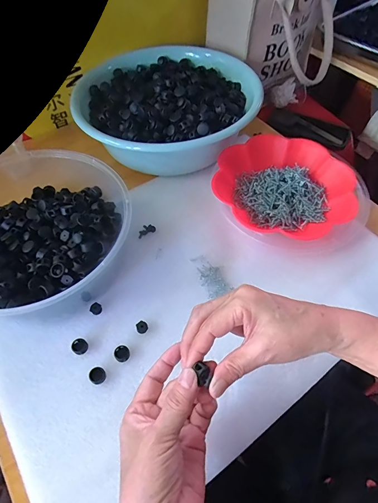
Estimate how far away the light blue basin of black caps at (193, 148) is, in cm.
53.7
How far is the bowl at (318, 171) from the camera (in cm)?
48.8
